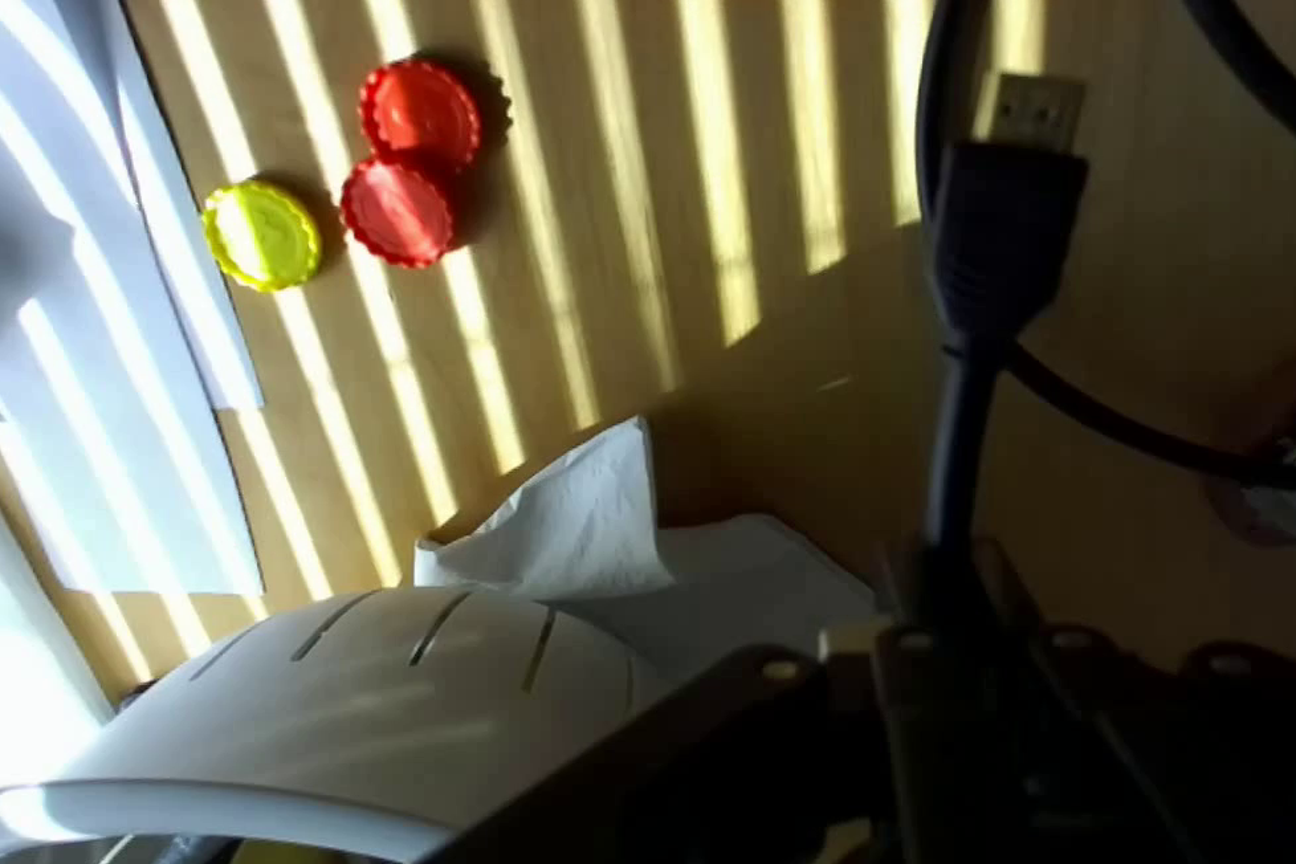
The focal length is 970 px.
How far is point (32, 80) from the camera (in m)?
0.257
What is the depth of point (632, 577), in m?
0.296
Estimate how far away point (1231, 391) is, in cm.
29.8
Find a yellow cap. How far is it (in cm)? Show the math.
Pixel: (260, 227)
Edges: (246, 180), (277, 289)
Span in pixels = sqrt((277 - 246)**2 + (289 - 180)**2) = 113 px
Actual span ~ 3.0 cm
Depth = focal length * actual span / span in pixels = 970 * 3.0 / 113 = 25.8 cm
